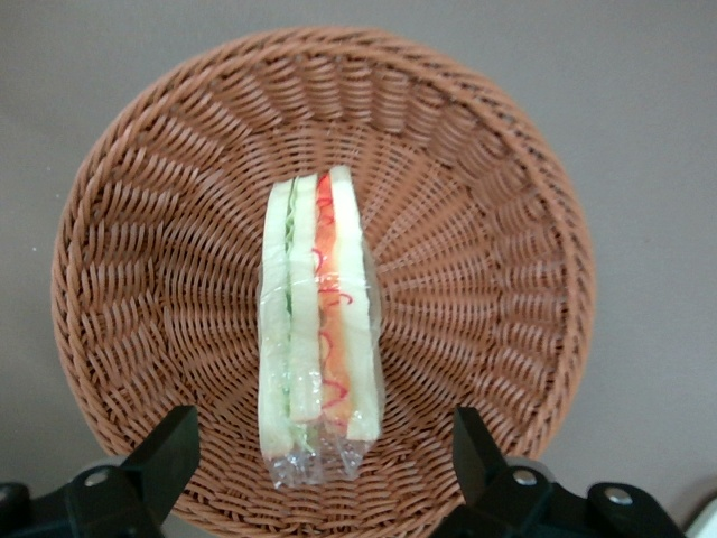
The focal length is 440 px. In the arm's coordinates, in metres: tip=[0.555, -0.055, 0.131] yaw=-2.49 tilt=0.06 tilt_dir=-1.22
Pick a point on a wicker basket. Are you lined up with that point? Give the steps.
Wicker basket: at (476, 234)
Where the gripper would land: (330, 408)
Error right in the image ≈ 0.088 m
Error up in the image ≈ 0.064 m
Image right, in the arm's axes = (cos(yaw), sin(yaw)) = (cos(-2.49), sin(-2.49)) = (-0.795, -0.606)
Image up, in the arm's axes = (-sin(yaw), cos(yaw)) = (0.606, -0.795)
Move = error right * image right + error up * image up = 0.088 * (-0.795, -0.606) + 0.064 * (0.606, -0.795) = (-0.031, -0.104) m
Target = tip + move = (0.555, -0.055) + (-0.031, -0.104) = (0.524, -0.159) m
Length of the move = sqrt((-0.031)^2 + (-0.104)^2) = 0.109 m
Lined up (within 0.02 m)? 0.109 >= 0.02, so no
